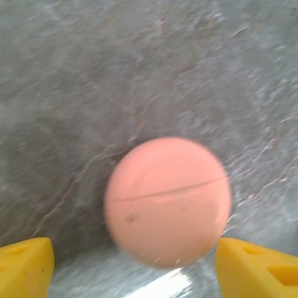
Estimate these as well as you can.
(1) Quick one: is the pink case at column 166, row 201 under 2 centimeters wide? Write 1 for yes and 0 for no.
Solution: 0
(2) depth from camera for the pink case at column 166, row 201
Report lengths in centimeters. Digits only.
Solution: 8.7
